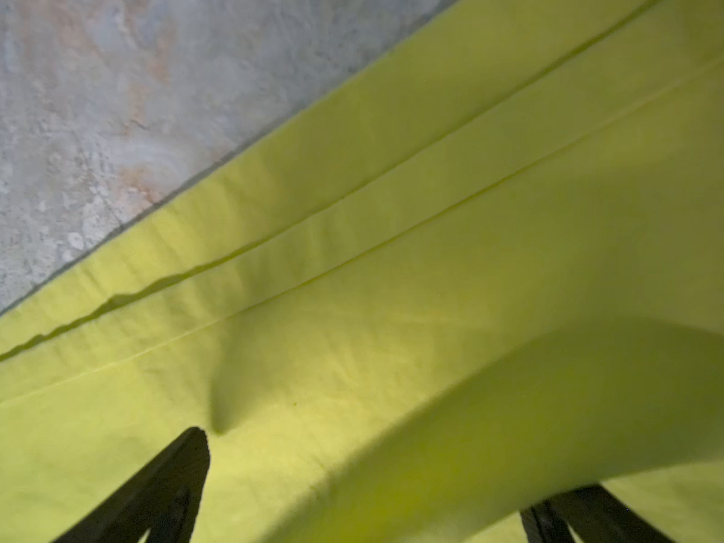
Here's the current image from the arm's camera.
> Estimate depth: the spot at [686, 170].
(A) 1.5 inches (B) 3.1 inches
B
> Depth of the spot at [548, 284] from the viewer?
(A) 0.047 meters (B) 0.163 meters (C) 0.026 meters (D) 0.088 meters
D
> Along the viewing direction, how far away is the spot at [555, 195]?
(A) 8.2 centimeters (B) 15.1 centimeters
A
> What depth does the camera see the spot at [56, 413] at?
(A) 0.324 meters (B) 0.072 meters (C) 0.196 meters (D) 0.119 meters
D
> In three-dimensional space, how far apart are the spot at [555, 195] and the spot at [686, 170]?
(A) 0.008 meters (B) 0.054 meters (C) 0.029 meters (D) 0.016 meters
C
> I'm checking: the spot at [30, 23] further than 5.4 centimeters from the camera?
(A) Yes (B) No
A
